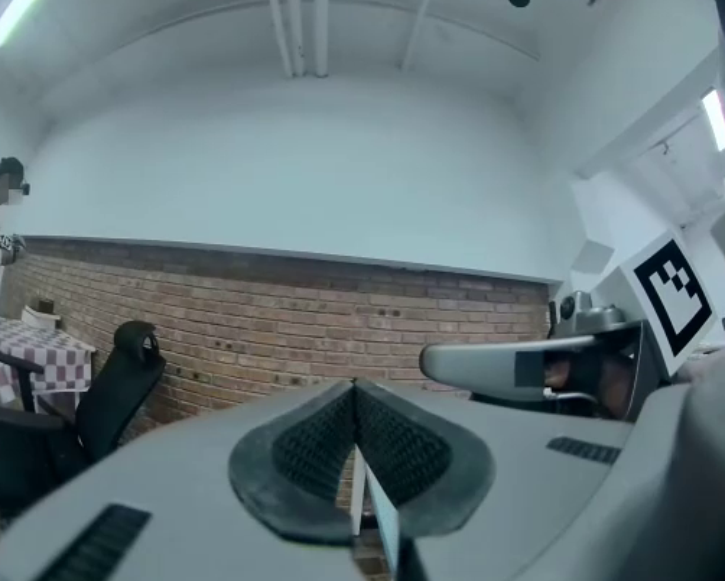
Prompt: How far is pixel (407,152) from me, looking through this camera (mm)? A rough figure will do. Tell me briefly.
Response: Approximately 1087 millimetres.

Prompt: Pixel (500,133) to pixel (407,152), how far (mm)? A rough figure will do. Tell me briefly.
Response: 858 millimetres or so.

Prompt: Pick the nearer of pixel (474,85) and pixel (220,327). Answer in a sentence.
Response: Pixel (220,327) is nearer.

